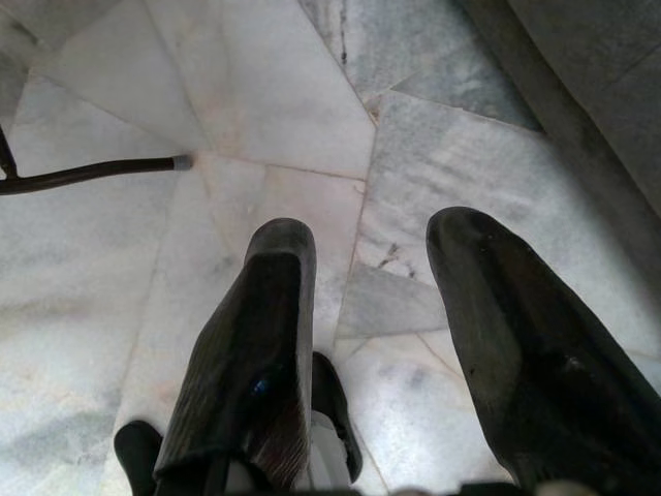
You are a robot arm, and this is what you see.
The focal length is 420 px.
Operator: What distance separates pixel 641,338 from the camera?
Robot: 650 mm.
Operator: Pixel 515,109 — depth?
Robot: 698 mm.
Operator: Please tell me the depth of pixel 34,410 as seen from the camera.
Robot: 683 mm.
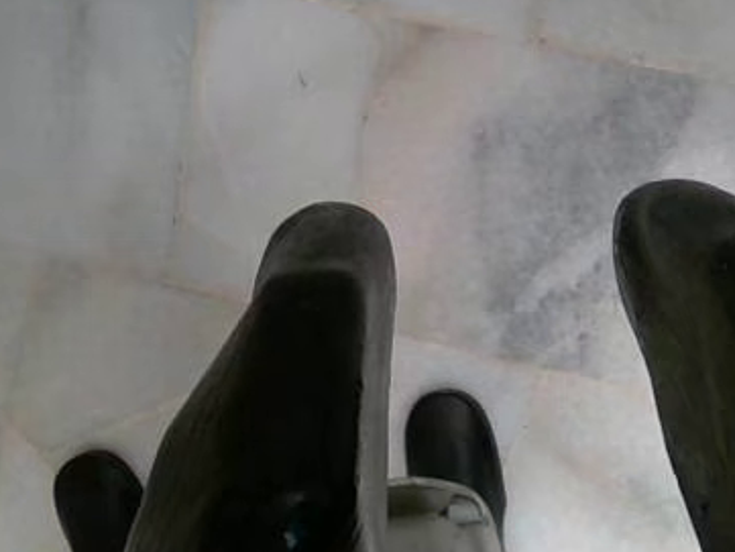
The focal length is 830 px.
Operator: What distance separates pixel 410,172 from the camera?
Robot: 672 mm.
Operator: Pixel 229,257 — depth?
Robot: 696 mm.
Operator: Please tell me the depth of pixel 220,21 as seen from the camera.
Robot: 704 mm.
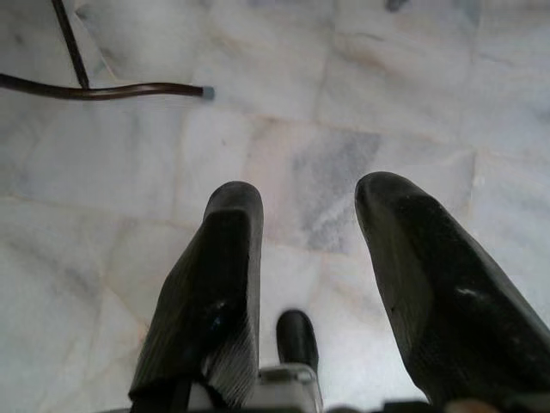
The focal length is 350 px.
Operator: What distance separates pixel 97,142 from the camera?
Robot: 795 mm.
Operator: Pixel 52,283 — depth?
Robot: 724 mm.
Operator: Please tell me the depth of pixel 344,286 as seen from the camera.
Robot: 658 mm.
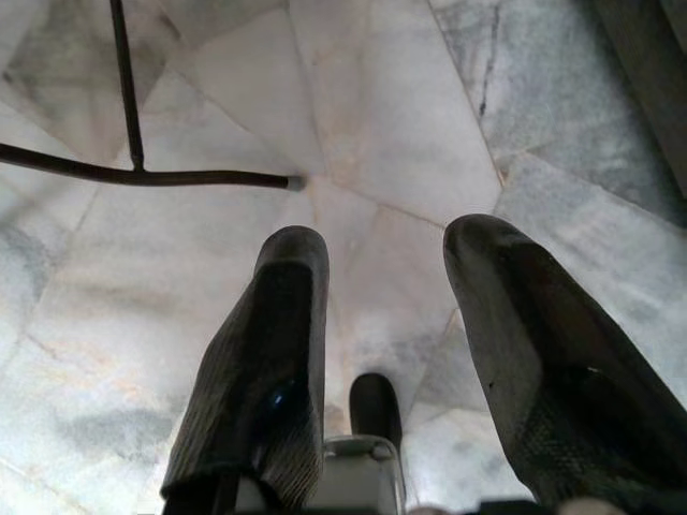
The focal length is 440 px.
Operator: What distance separates pixel 361,284 from the camera?
Robot: 686 mm.
Operator: Pixel 119,65 — depth?
Robot: 660 mm.
Operator: Please tell me the depth of pixel 201,217 as seen from the camera.
Robot: 741 mm.
